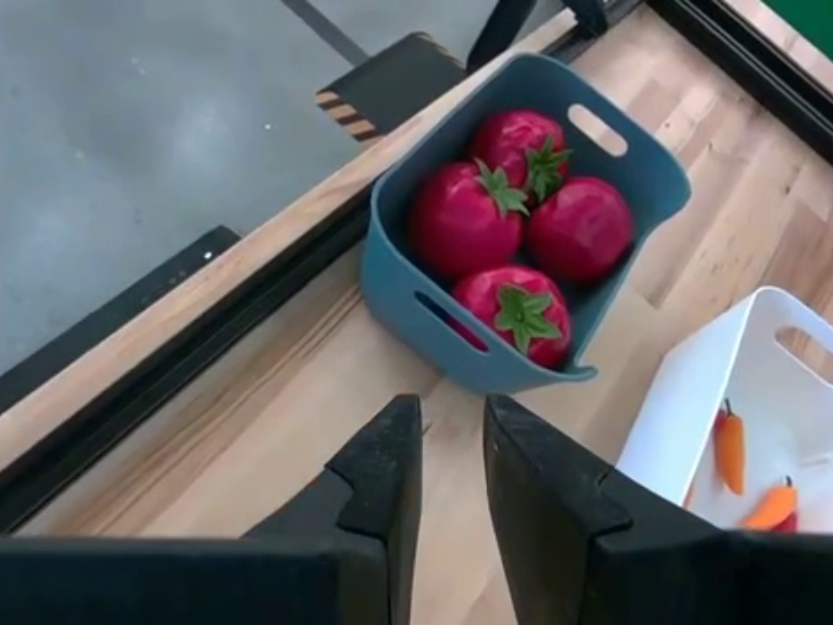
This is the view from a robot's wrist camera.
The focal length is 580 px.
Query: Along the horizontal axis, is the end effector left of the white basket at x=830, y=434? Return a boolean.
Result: true
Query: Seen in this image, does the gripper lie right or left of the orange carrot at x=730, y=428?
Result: left
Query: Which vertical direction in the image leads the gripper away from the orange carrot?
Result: up
